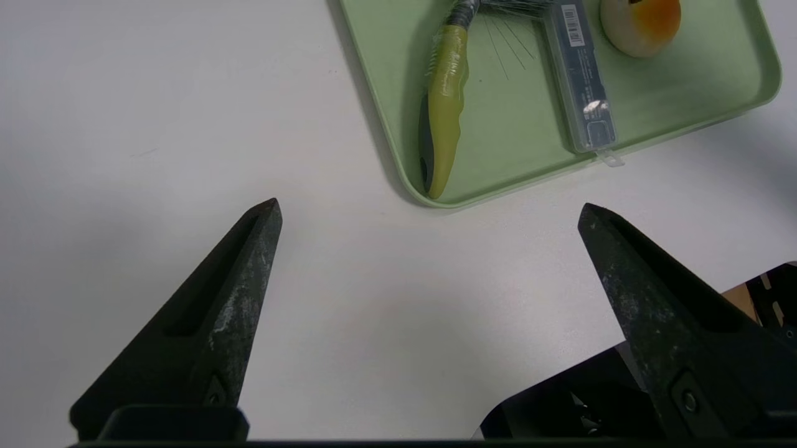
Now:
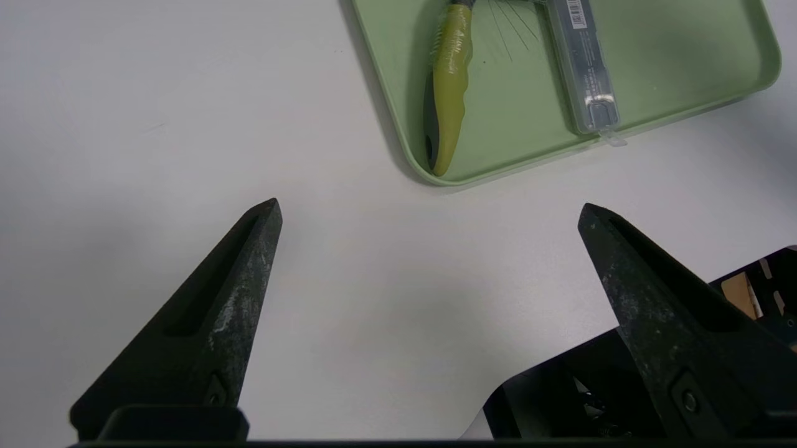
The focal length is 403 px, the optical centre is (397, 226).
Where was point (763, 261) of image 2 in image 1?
[764, 275]
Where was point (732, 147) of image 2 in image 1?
[731, 163]
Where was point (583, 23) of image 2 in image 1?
[580, 41]
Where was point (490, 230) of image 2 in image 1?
[486, 251]
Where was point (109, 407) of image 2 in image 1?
on the gripper
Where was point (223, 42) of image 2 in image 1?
[217, 65]
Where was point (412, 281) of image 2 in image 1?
[407, 303]
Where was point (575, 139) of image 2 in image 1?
[572, 158]
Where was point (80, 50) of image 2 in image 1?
[73, 74]
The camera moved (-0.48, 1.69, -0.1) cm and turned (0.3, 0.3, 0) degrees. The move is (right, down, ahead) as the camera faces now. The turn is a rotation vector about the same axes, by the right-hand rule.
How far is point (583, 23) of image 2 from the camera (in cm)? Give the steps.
Same point in image 1: (580, 41)
Lens distortion: small
With the camera's turn undone = (580, 41) rotated by (-0.3, -0.3, 0) degrees = (577, 44)
Parallax in y = 44 - 23 = 21 px
Pixels from centre = 44 - 226 = -182 px
Depth = (focal length · move down - pixels from centre · move ahead) / parallax = (403 · 1.69 - (-182) · (-0.1)) / 21 = (681.07 - 18.2) / 21 = 662.87 / 21 = 31.6 cm
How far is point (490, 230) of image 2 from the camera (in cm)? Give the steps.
Same point in image 1: (486, 251)
Lens distortion: small
With the camera's turn undone = (486, 251) rotated by (-0.3, -0.3, 0) degrees = (484, 253)
Parallax in y = 253 - 230 = 23 px
Pixels from centre = 253 - 226 = 27 px
Depth = (focal length · move down - pixels from centre · move ahead) / parallax = (403 · 1.69 - 27 · (-0.1)) / 23 = (681.07 - (-2.7)) / 23 = 683.77 / 23 = 29.7 cm
